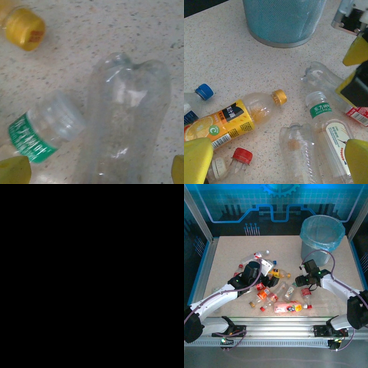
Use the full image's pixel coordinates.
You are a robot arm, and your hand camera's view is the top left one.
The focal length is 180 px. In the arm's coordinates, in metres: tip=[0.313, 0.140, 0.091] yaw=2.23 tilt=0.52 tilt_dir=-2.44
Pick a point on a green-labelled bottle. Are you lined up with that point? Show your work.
Green-labelled bottle: at (44, 138)
Going straight down, the gripper lands at: (102, 139)
Gap right in the picture ≈ -0.040 m
Gap up in the picture ≈ 0.008 m
Picture right, in the arm's axes = (cos(yaw), sin(yaw)) = (cos(2.23), sin(2.23)) = (-0.612, 0.790)
Picture up, in the arm's axes = (-sin(yaw), cos(yaw)) = (-0.790, -0.612)
Move = gap right · picture right + gap up · picture up = -0.040 · (-0.612, 0.790) + 0.008 · (-0.790, -0.612) = (0.018, -0.036) m
Target = tip + move = (0.313, 0.140) + (0.018, -0.036) = (0.331, 0.104) m
Distance to move = √(0.018² + (-0.036)²) = 0.040 m
Lined up (within 0.02 m)? 0.040 ≥ 0.02, so no
